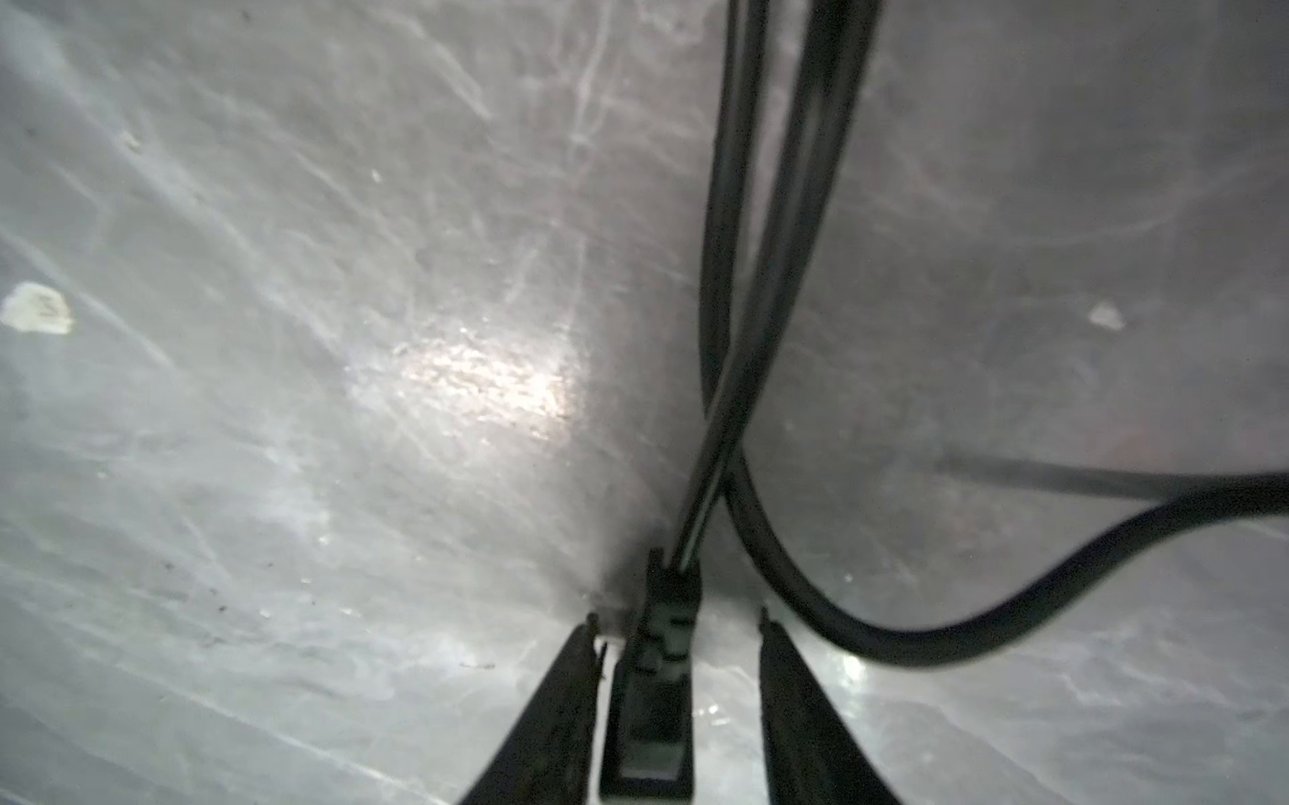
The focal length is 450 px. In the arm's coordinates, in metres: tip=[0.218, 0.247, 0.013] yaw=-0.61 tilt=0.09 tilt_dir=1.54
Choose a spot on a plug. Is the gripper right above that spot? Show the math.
Plug: at (649, 695)
Where the gripper would land: (668, 626)
Gap right in the picture ≈ -0.002 m
Gap up in the picture ≈ 0.012 m (as if seen from straight overhead; perspective puts the point's pixel below the landing spot)
Picture right, in the arm's axes = (cos(yaw), sin(yaw)) = (cos(-0.61), sin(-0.61)) = (0.820, -0.573)
Picture up, in the arm's axes = (-sin(yaw), cos(yaw)) = (0.573, 0.820)
Move = gap right × picture right + gap up × picture up = -0.002 × (0.820, -0.573) + 0.012 × (0.573, 0.820) = (0.005, 0.011) m
New position = tip + move = (0.218, 0.247) + (0.005, 0.011) = (0.223, 0.258) m
Length of the move = √(0.005² + 0.011²) = 0.012 m
Lined up (within 0.02 m)? 0.012 < 0.02, so yes
